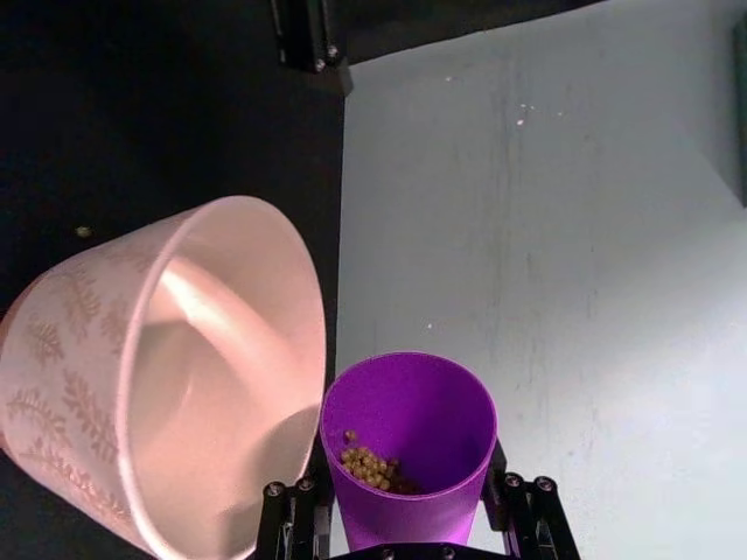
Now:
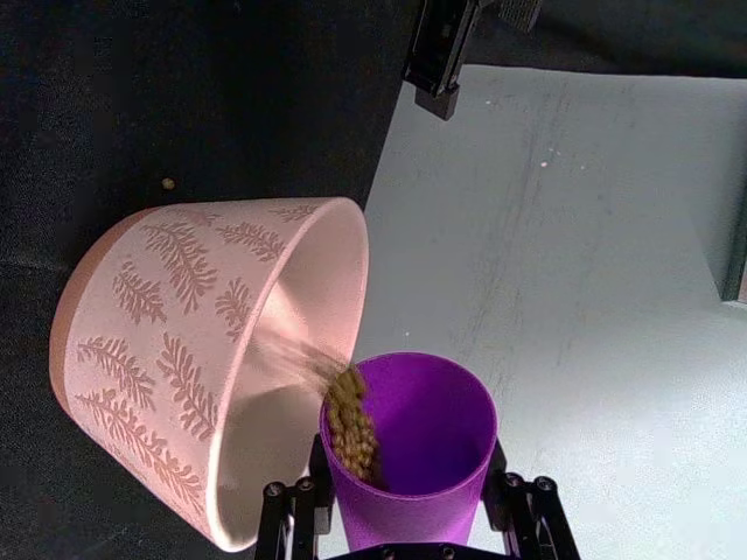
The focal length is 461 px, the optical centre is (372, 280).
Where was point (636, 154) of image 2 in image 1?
[612, 84]
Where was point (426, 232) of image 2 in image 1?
[422, 222]
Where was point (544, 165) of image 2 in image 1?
[520, 122]
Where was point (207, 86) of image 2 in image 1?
[101, 130]
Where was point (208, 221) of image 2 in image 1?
[103, 253]
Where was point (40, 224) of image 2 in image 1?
out of view
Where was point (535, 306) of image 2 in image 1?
[550, 265]
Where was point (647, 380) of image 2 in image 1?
[688, 310]
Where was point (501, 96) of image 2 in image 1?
[460, 68]
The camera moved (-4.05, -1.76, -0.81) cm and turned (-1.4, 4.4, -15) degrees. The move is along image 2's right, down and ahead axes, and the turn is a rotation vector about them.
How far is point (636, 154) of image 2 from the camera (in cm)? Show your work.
Same point in image 1: (612, 84)
Lens distortion: small
With the camera's turn undone = (612, 84) rotated by (1.4, -4.4, 15) degrees = (613, 141)
Shift in x = 613 − 636 = -23 px
Pixels from centre = 613 − 372 = 241 px
Depth = (focal length × move right − pixels from centre × move ahead) / shift = (461 × (-4.05) − 241 × (-0.81)) / (-23) = (-1867.05 − (-195.21)) / (-23) = -1671.84 / (-23) = 72.7 cm
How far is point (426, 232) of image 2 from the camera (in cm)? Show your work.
Same point in image 1: (422, 222)
Lens distortion: small
With the camera's turn undone = (422, 222) rotated by (1.4, -4.4, 15) degrees = (402, 221)
Shift in x = 402 − 426 = -24 px
Pixels from centre = 402 − 372 = 30 px
Depth = (focal length × move right − pixels from centre × move ahead) / shift = (461 × (-4.05) − 30 × (-0.81)) / (-24) = (-1867.05 − (-24.3)) / (-24) = -1842.75 / (-24) = 76.8 cm
